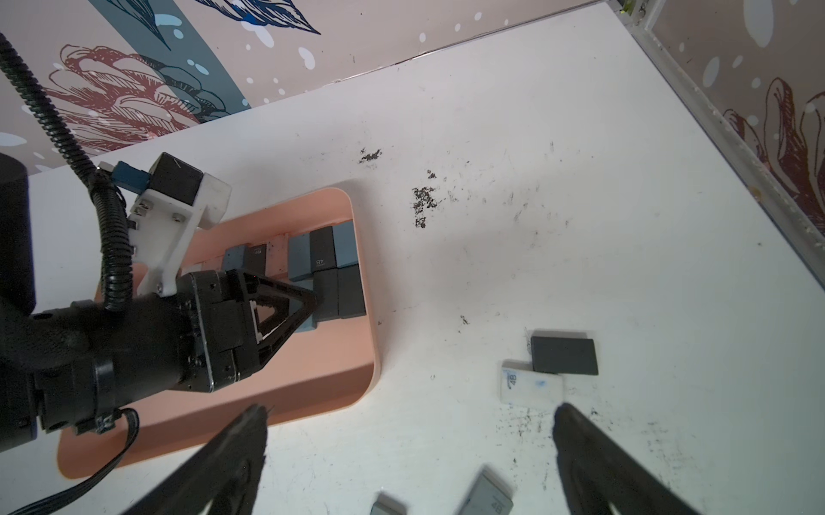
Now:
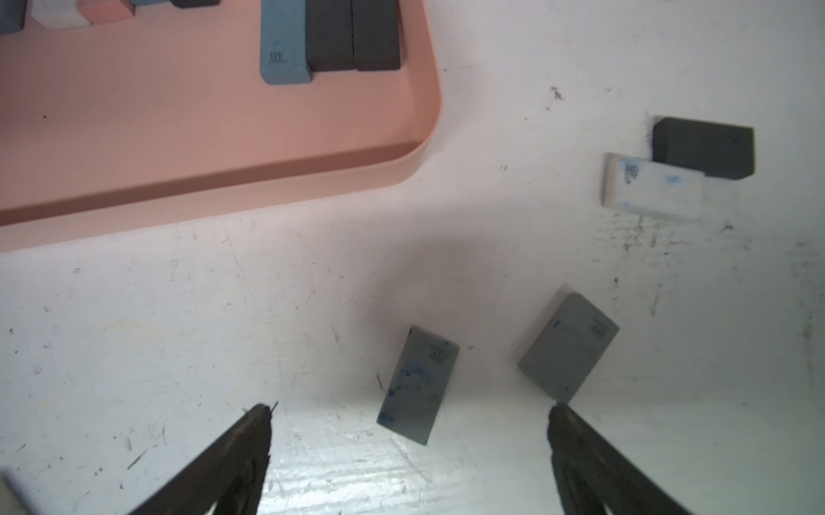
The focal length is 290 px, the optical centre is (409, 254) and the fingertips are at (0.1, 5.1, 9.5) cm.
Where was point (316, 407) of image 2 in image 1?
out of view
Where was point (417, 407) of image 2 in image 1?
out of view
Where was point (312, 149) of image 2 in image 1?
[316, 373]
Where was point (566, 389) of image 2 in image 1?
out of view
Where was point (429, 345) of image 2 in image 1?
out of view
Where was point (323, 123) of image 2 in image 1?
[323, 355]
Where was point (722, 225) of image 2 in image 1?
[589, 411]
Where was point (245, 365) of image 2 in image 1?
out of view
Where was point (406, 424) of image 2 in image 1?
out of view
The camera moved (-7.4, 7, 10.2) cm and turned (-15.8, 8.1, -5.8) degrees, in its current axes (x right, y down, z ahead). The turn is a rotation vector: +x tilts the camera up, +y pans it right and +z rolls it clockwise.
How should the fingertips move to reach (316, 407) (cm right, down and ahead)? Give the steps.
In image 1: out of view, so can't triangulate
Depth by eye ≈ 14.2 cm
Right of the camera ≈ -4.6 cm
Down from the camera ≈ 7.0 cm
From the fingertips = (right, down, depth) - fingertips = (-4.6, 7.0, 14.2) - (0.1, 5.1, 9.5) = (-4.7, 1.9, 4.7) cm
Between the fingers? no
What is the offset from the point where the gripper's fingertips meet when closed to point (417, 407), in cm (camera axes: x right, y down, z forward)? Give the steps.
In image 1: out of view, so can't triangulate
Depth by eye ≈ 13.4 cm
Right of the camera ≈ 0.3 cm
Down from the camera ≈ 6.6 cm
From the fingertips = (right, down, depth) - fingertips = (0.3, 6.6, 13.4) - (0.1, 5.1, 9.5) = (0.2, 1.5, 3.9) cm
Between the fingers? no
